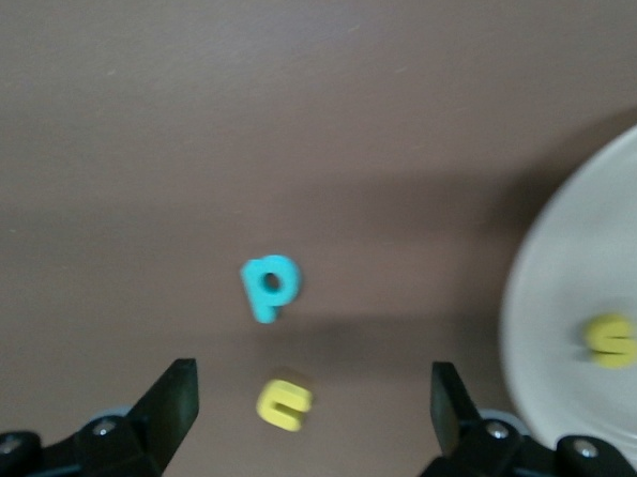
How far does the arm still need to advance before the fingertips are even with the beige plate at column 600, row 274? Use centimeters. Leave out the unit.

2.8

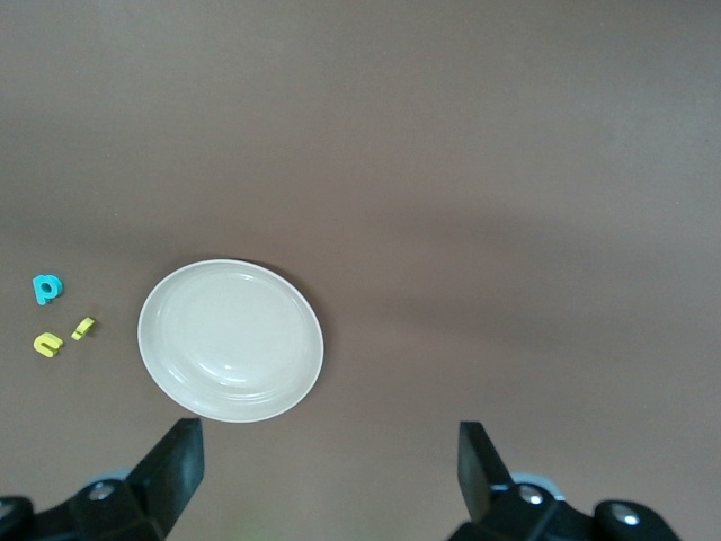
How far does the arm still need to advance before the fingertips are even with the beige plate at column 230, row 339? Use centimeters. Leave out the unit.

32.2

